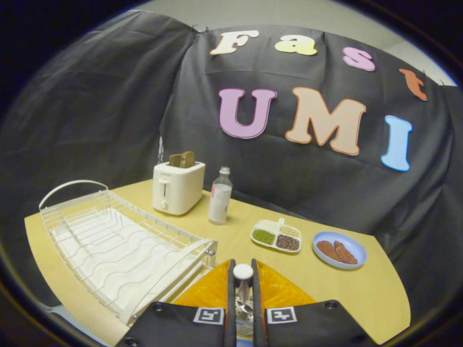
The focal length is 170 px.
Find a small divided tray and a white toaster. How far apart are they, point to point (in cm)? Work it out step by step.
Small divided tray: at (277, 236), depth ≈ 51.0 cm
White toaster: at (177, 181), depth ≈ 49.8 cm
Difference in the image plane ≈ 36.4 cm
Depth difference = 51.0 - 49.8 = 1.2 cm
Total distance = sqrt(difference in the image plane^2 + depth difference^2) = sqrt(36.4^2 + 1.2^2) = 36.4 cm
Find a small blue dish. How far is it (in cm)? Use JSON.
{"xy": [324, 236], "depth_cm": 54.1}
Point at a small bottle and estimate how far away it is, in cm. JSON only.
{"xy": [222, 187], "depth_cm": 50.9}
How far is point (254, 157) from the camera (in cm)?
83.0
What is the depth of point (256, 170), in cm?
84.6
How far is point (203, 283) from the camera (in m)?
0.100
